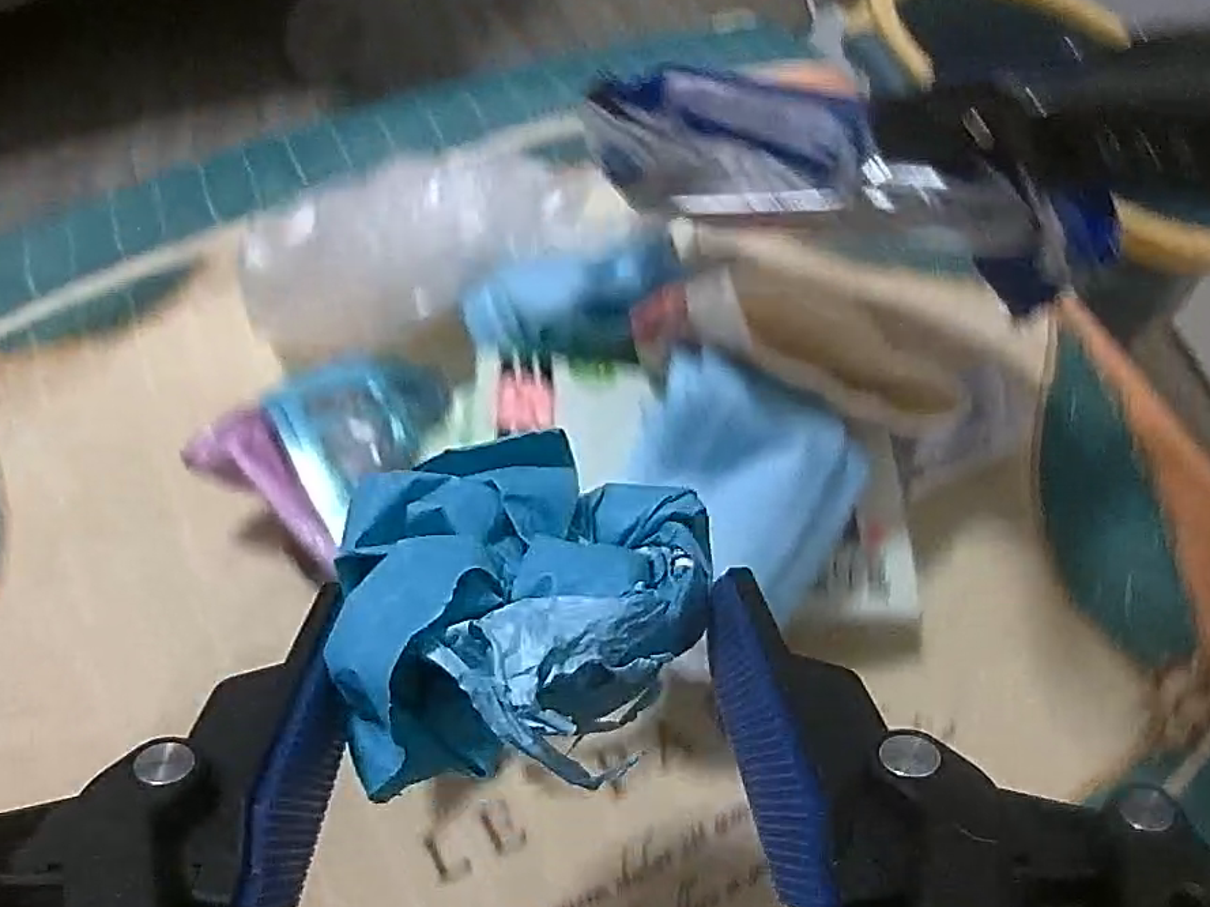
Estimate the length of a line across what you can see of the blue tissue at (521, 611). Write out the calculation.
Real span ≈ 4.8 cm
Endpoints: (333, 624), (707, 600)
Span in the image = √((707 - 333)² + (624 - 600)²) = 375 px
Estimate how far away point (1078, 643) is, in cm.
20.8
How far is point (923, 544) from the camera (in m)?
0.232
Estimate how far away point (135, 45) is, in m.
0.761
